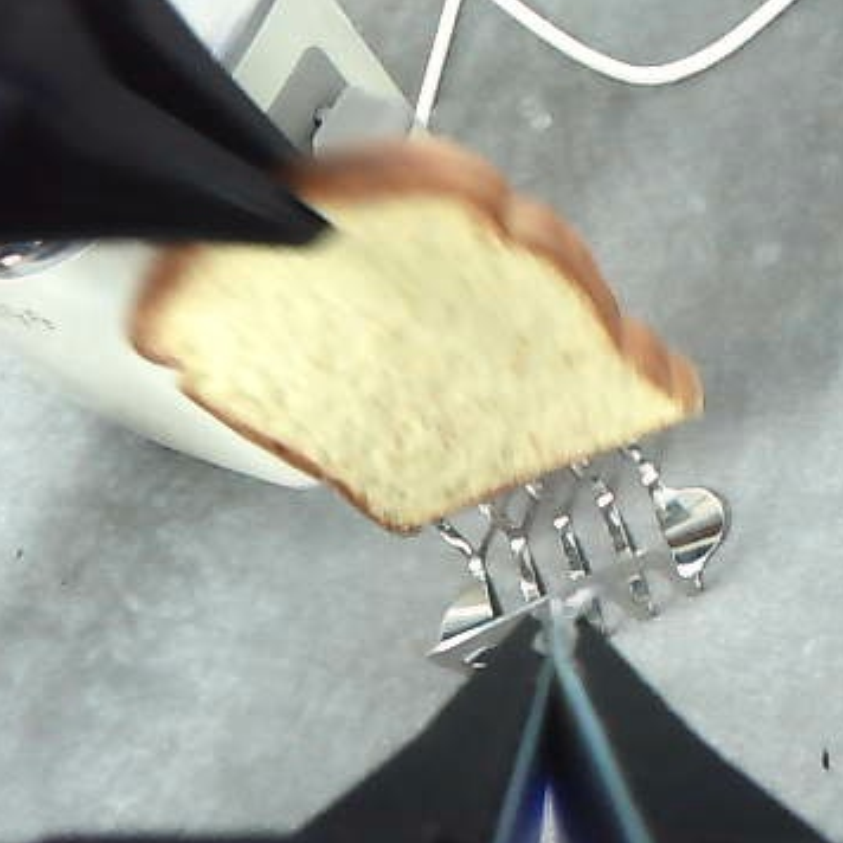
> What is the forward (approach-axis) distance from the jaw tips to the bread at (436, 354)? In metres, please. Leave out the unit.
0.128
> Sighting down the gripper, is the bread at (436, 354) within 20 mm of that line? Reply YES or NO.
NO
